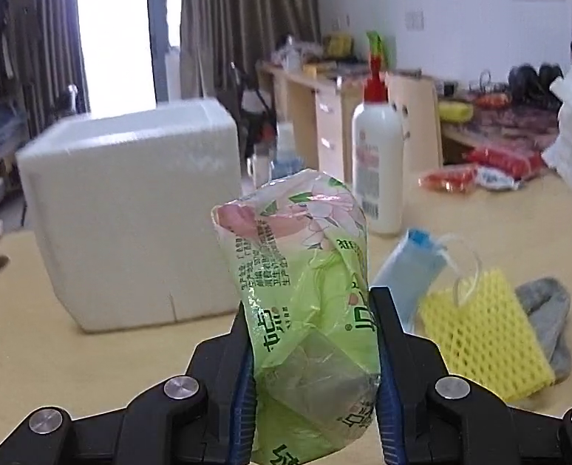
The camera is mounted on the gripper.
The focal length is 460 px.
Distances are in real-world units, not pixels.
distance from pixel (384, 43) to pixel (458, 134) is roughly 1.713 m
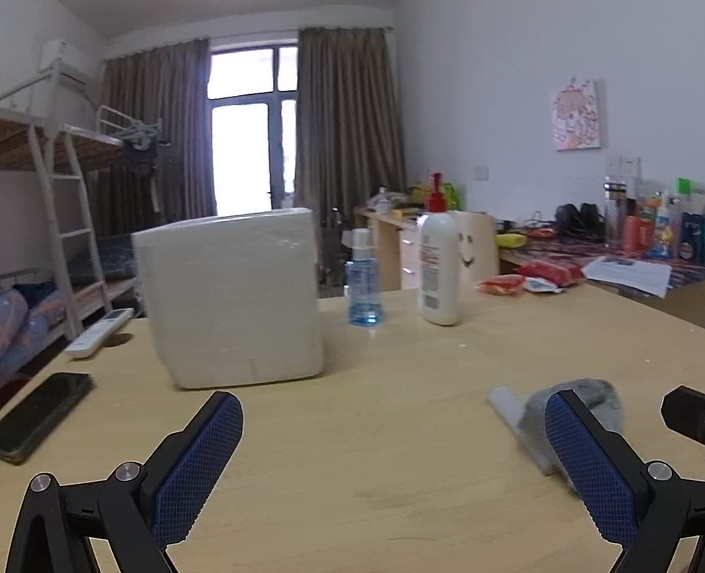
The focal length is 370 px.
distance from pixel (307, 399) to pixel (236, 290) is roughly 0.117 m
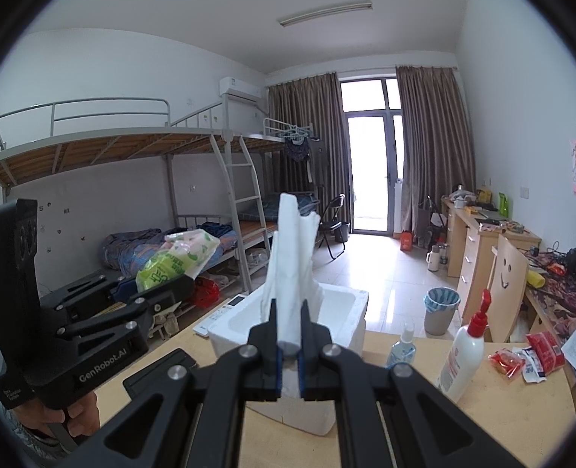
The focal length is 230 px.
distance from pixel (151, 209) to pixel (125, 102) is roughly 1.276 m
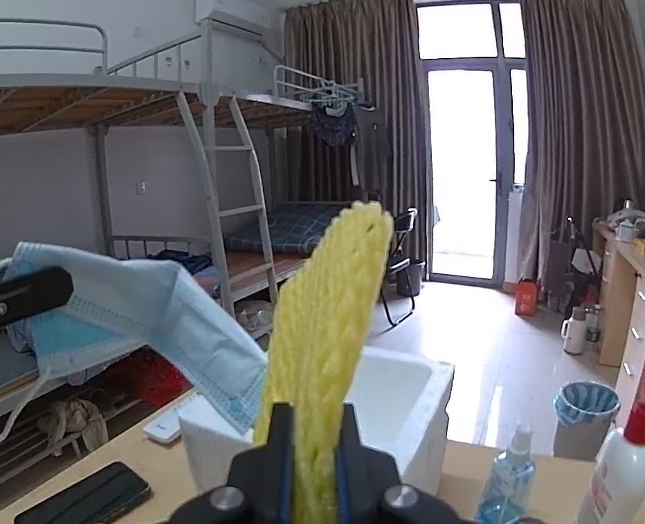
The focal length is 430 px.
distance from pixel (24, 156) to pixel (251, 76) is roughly 2.242 m
